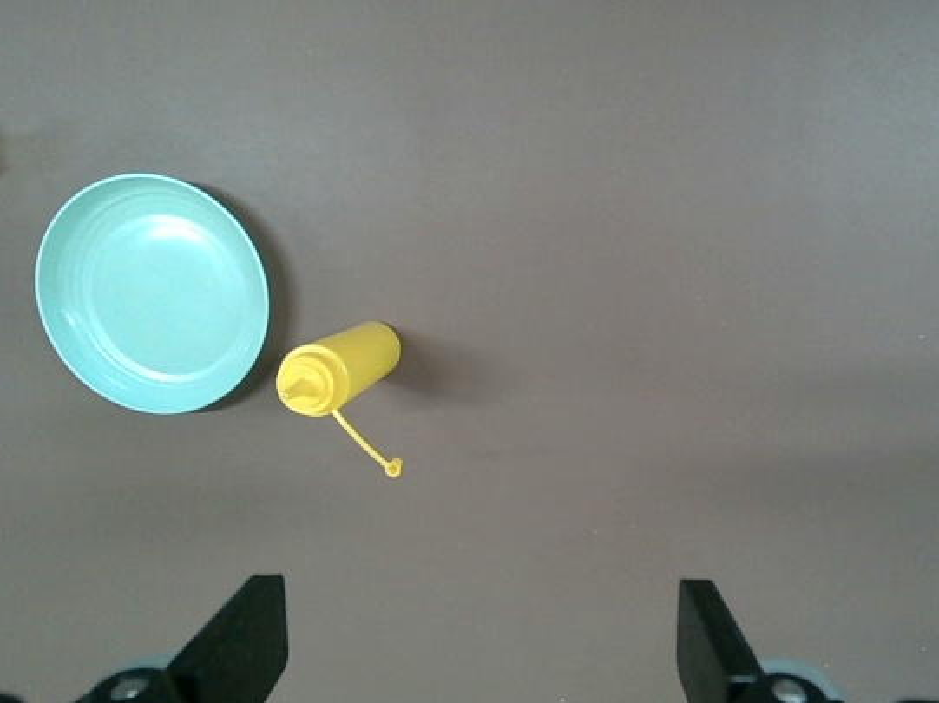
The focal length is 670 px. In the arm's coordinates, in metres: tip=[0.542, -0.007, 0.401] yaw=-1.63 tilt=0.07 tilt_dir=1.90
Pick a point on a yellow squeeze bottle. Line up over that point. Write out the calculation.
Yellow squeeze bottle: pixel (332, 368)
Going straight down, the gripper lands at: (547, 352)
Error right in the picture ≈ -0.133 m
Error up in the picture ≈ 0.010 m (as if seen from straight overhead; perspective puts the point's pixel below the landing spot)
Picture right, in the arm's axes = (cos(yaw), sin(yaw)) = (cos(-1.63), sin(-1.63)) = (-0.059, -0.998)
Picture up, in the arm's axes = (-sin(yaw), cos(yaw)) = (0.998, -0.059)
Move = error right × picture right + error up × picture up = -0.133 × (-0.059, -0.998) + 0.010 × (0.998, -0.059) = (0.018, 0.132) m
Goal = tip + move = (0.542, -0.007) + (0.018, 0.132) = (0.560, 0.125) m
Distance to move = √(0.018² + 0.132²) = 0.133 m
Lined up before the move (within 0.02 m)? 0.133 ≥ 0.02, so no
